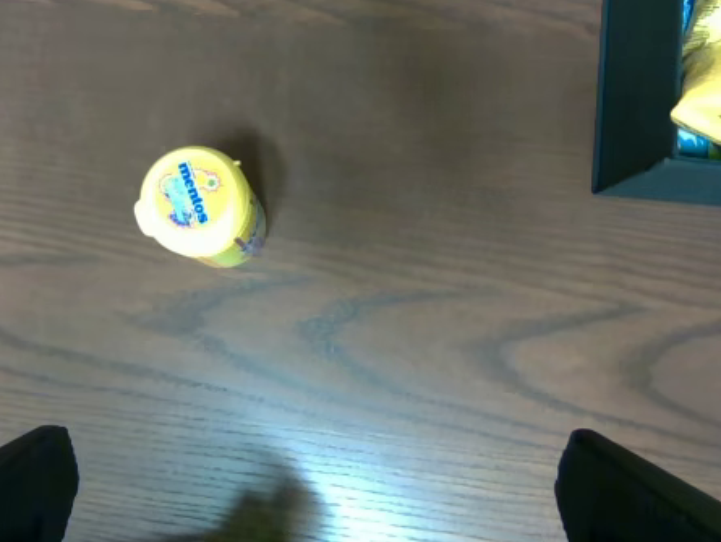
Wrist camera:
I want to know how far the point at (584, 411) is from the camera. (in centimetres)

34.8 centimetres.

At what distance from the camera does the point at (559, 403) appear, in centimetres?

It's roughly 34.8 centimetres from the lens.

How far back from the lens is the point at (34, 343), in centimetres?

33.5 centimetres.

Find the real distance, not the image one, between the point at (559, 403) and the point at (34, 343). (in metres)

approx 0.348 metres

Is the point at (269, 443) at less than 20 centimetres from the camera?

No

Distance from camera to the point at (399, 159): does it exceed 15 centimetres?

Yes

